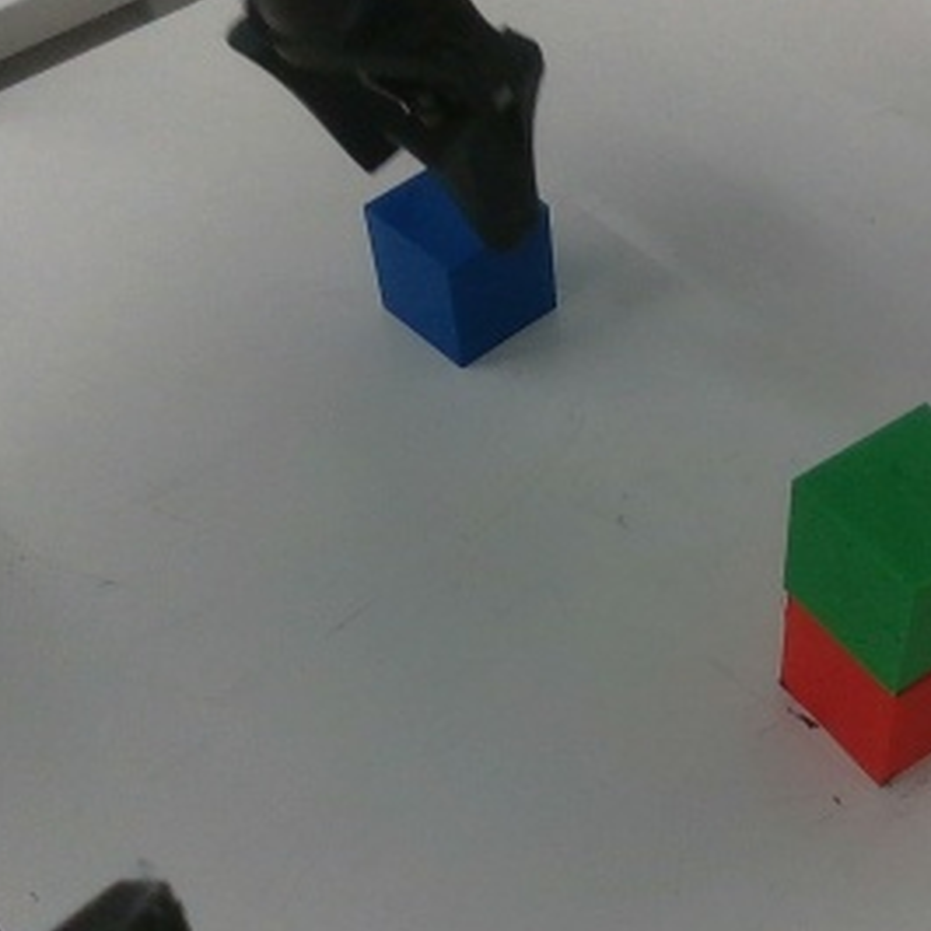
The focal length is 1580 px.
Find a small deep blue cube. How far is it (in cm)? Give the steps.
Location: (467, 292)
Edges: (378, 281), (550, 250)
Size in the image = sqrt((550 - 378)^2 + (281 - 250)^2) = 175 px
Actual size ≈ 6.9 cm
Distance = focal length * actual size / size in the image = 1580 * 6.9 / 175 = 62.3 cm
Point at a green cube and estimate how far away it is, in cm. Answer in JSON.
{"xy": [918, 526], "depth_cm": 42.3}
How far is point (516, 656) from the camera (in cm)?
52.7
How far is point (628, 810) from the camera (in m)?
0.491
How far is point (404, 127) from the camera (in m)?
0.520
